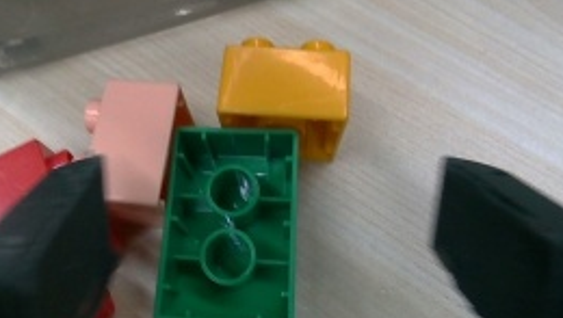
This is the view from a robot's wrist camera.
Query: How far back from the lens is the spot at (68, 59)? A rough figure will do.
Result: 6 inches
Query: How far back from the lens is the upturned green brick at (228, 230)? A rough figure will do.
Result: 4 inches
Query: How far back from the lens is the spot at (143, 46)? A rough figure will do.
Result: 6 inches
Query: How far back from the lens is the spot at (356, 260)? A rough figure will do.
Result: 5 inches
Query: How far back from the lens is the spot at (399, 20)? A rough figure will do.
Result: 6 inches
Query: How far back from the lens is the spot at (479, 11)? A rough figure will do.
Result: 6 inches
